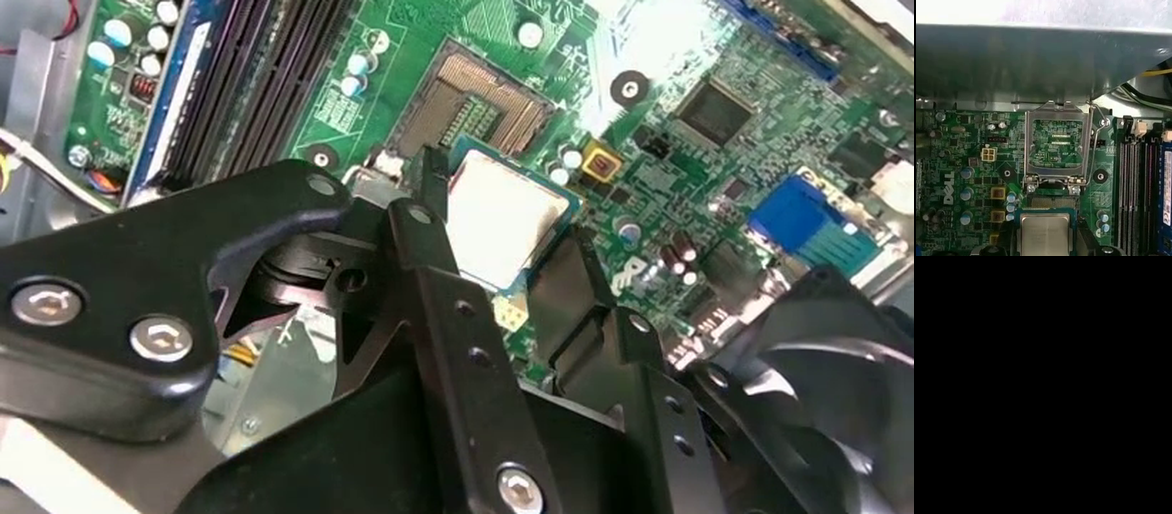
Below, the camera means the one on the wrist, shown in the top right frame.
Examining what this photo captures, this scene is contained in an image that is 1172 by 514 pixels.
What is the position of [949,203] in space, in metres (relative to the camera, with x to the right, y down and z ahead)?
(-0.076, 0.061, 0.200)

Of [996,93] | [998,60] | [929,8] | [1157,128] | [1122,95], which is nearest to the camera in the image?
[929,8]

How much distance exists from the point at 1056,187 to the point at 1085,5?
15.8cm

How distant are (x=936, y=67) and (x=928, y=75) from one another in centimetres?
1.8

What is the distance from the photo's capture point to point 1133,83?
222 mm

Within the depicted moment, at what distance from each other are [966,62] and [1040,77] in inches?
1.46

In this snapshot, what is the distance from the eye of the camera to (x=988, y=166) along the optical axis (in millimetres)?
203

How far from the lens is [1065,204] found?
0.203 meters

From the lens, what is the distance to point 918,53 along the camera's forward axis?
0.089 m

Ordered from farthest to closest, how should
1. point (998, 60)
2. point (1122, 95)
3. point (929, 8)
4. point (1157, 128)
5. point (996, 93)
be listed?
point (1122, 95), point (1157, 128), point (996, 93), point (998, 60), point (929, 8)

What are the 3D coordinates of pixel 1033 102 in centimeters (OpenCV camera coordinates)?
(-0.9, -2.1, 21.2)

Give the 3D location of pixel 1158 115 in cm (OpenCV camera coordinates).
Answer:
(9.5, -1.1, 21.6)

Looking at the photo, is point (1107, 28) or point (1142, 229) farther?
point (1142, 229)

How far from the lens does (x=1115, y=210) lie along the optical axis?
0.680 ft

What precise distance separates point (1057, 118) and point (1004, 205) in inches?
3.19

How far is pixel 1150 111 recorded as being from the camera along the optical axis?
0.218 m

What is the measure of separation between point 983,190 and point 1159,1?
0.176 metres

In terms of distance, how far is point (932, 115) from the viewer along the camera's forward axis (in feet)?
0.664

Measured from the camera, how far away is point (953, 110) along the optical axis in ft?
0.669

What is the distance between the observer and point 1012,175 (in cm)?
20.4

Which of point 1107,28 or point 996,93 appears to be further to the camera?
point 996,93

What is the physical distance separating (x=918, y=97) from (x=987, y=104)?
0.182ft

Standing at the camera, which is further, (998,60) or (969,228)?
(969,228)
